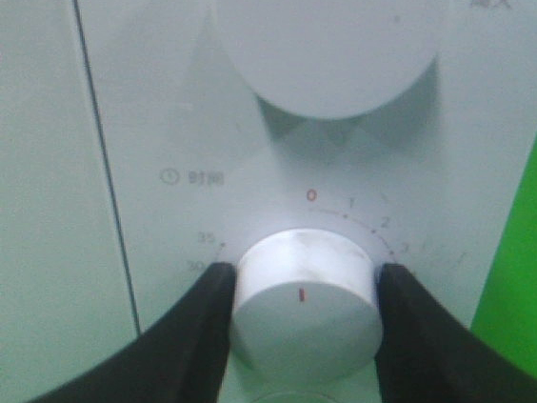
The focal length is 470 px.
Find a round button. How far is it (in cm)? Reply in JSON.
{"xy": [328, 40], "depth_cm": 7.5}
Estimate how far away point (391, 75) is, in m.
0.078
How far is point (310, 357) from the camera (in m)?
0.111
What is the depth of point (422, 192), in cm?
10.8
